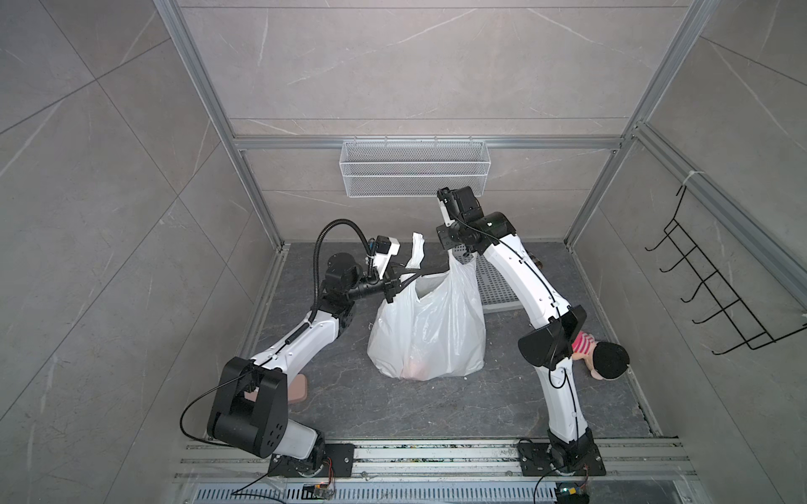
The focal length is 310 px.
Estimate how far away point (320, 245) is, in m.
0.577
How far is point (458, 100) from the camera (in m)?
0.854
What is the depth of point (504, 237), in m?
0.597
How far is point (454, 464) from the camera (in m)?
0.753
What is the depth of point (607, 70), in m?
0.803
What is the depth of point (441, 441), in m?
0.791
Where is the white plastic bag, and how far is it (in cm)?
(431, 326), 82.0 cm
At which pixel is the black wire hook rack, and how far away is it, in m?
(755, 336), 0.595 m
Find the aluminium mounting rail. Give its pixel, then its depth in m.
(200, 462), 0.764 m
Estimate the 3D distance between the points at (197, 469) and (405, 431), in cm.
51.1
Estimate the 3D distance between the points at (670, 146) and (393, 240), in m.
0.766
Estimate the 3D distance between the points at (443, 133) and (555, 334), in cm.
67.8
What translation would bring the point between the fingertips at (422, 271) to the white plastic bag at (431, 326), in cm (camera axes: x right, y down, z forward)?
2.9, 14.8, 8.0
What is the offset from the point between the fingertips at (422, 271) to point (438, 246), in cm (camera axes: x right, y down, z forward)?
4.4, -6.5, 5.0
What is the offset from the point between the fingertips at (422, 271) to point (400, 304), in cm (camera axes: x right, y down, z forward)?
-5.4, 8.1, 2.2
